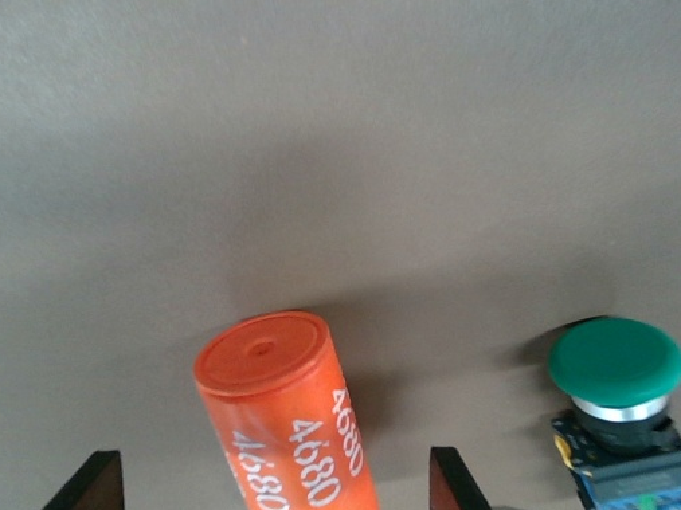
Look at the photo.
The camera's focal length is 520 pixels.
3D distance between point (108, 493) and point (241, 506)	99 mm.
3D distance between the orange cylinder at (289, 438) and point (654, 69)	151 mm.
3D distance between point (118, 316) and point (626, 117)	180 mm.
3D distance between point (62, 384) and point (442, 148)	169 mm.
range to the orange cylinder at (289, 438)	154 mm.
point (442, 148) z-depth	163 mm.
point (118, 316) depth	187 mm.
